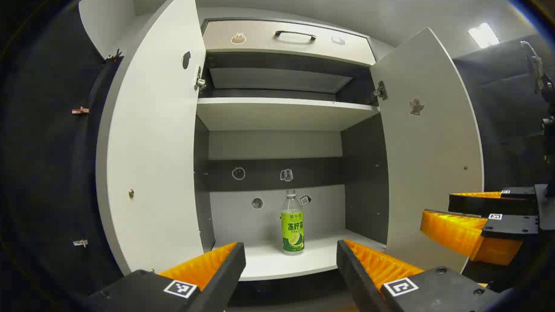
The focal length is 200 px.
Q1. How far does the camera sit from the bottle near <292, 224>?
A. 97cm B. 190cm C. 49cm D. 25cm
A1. C. 49cm

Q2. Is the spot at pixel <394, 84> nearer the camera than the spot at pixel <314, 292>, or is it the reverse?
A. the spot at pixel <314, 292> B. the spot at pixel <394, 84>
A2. B. the spot at pixel <394, 84>

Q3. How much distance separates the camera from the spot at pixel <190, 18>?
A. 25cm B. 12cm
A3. A. 25cm

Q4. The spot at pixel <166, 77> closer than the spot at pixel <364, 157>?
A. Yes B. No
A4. A. Yes

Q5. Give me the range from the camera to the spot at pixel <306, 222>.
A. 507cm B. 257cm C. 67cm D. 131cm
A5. C. 67cm

